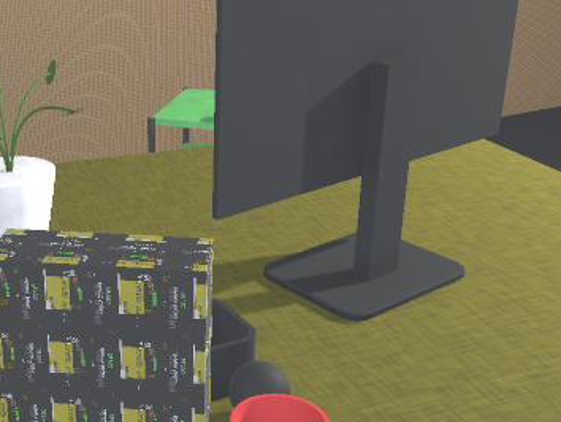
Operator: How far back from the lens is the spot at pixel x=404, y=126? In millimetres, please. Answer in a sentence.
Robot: The depth of the spot at pixel x=404, y=126 is 1064 millimeters.
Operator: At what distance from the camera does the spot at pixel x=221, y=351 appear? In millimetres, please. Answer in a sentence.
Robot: The spot at pixel x=221, y=351 sits 847 millimeters from the camera.
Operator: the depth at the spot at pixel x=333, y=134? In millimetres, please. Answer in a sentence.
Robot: The spot at pixel x=333, y=134 has a depth from the camera of 1020 millimeters.
